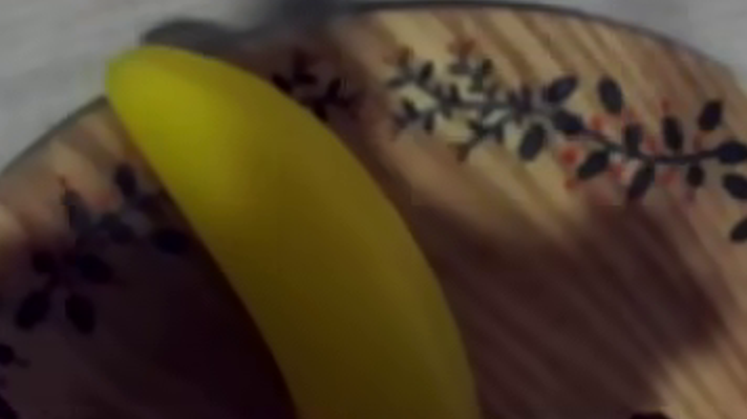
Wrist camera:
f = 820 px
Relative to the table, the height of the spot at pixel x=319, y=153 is 3.1 cm.
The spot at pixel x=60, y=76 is 0.0 cm above the table.
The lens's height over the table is 15.6 cm.
